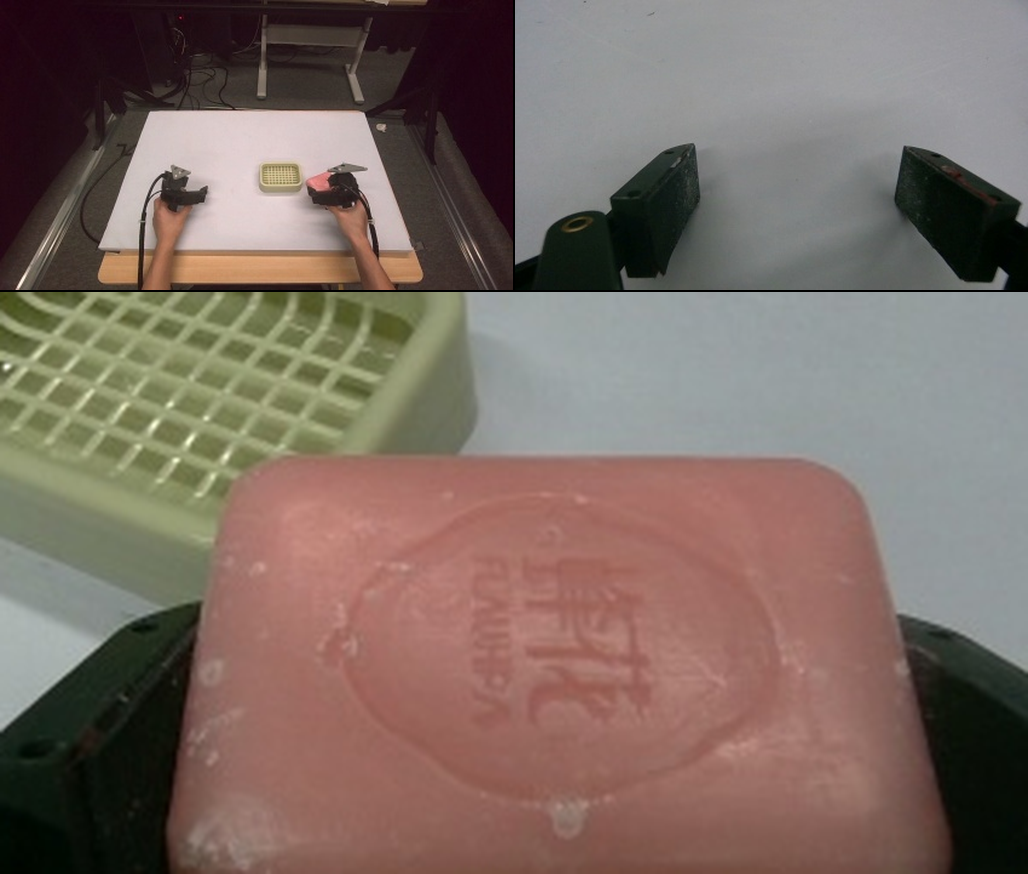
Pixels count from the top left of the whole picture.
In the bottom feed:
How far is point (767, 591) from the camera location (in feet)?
0.262

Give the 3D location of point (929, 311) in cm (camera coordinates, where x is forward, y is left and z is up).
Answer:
(20.1, -10.5, 6.9)

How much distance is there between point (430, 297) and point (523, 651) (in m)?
0.106

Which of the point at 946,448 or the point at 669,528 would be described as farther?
the point at 946,448

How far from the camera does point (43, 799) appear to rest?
60 millimetres

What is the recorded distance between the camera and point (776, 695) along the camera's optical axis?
74 millimetres

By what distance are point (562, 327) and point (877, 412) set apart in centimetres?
7.8

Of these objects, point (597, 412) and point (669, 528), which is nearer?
point (669, 528)

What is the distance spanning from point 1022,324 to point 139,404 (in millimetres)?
213

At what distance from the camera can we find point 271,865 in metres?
0.065

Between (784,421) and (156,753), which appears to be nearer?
(156,753)

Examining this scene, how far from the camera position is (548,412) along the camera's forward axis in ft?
0.598

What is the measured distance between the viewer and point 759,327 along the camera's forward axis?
0.646 feet

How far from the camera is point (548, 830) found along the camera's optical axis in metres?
0.067

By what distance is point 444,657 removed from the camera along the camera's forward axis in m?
0.074

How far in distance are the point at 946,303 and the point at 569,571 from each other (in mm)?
176

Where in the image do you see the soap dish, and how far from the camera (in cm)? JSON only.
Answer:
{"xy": [156, 366], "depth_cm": 16.6}

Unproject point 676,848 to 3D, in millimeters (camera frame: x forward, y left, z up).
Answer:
(67, -14, -24)
